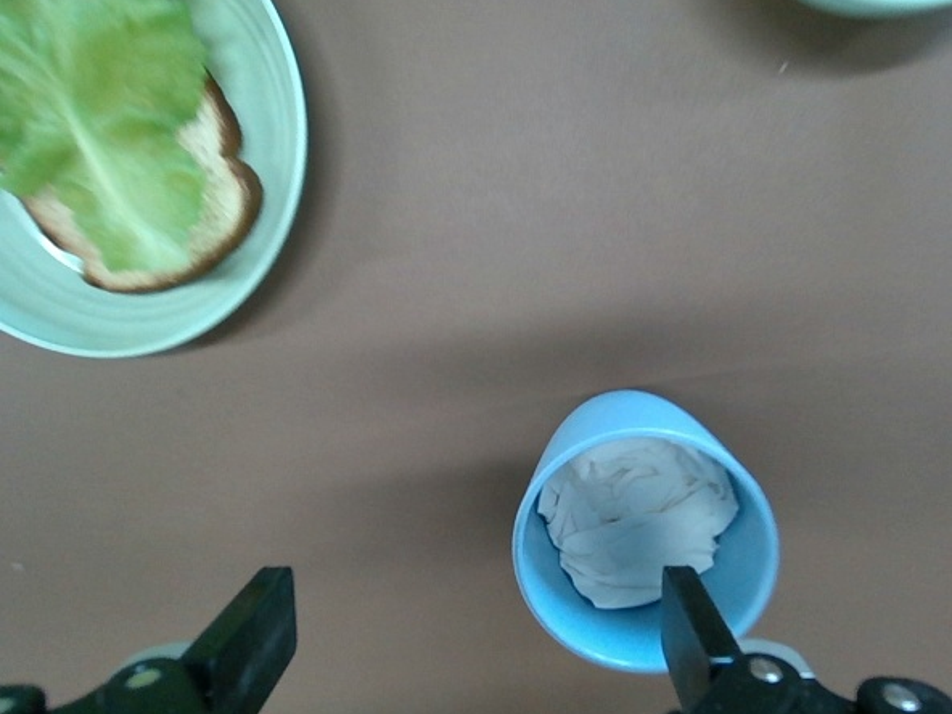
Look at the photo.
Say left or right: where is the gripper relative to the light blue cup seen at (619, 639) in the picture?

left

Looking at the image, is the green plate seen at (52, 309) to the left or to the right of the gripper's fingertips?

left

Hey, if I nudge the gripper 29 cm forward, are the fingertips going to end up past the green plate seen at (52, 309)?

Yes

To reach the green plate seen at (52, 309) in this image, which way should the light blue cup seen at (619, 639) go vertically?

up

